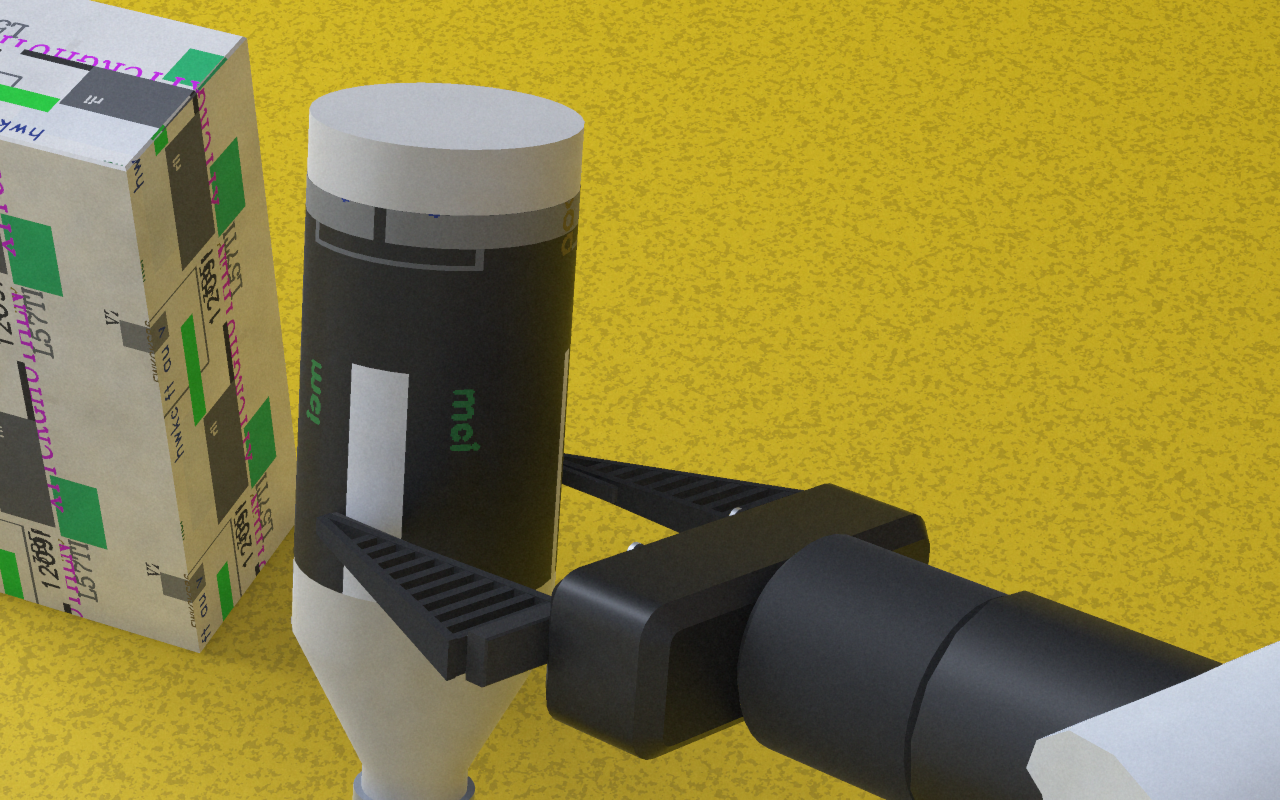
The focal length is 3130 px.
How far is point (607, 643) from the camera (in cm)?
64.4
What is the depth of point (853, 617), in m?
0.640
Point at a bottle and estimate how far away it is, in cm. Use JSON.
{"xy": [430, 390], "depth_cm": 70.3}
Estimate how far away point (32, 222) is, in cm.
80.3
